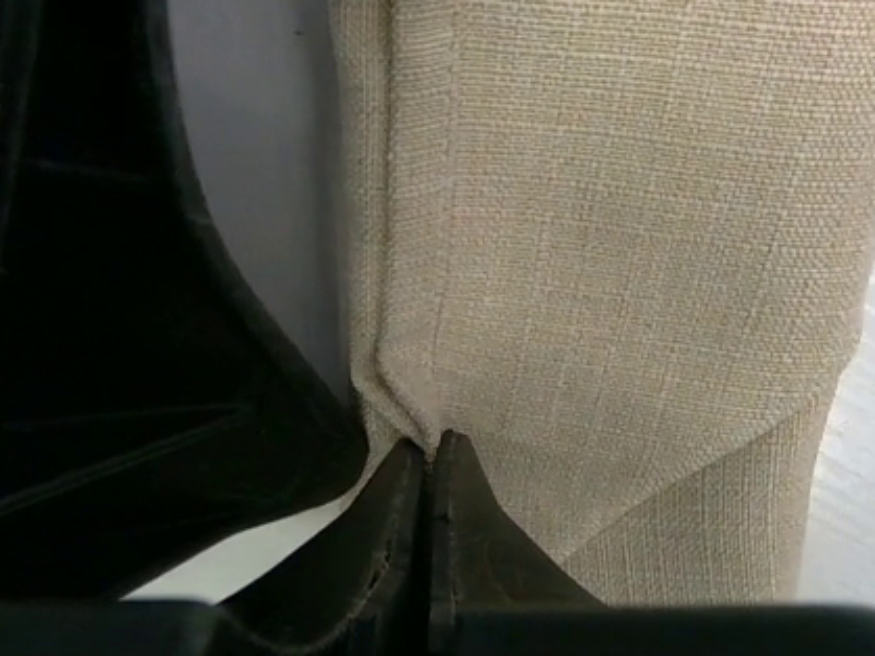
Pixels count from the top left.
end effector tip to the cloth at (623, 61) distance:
7 cm.
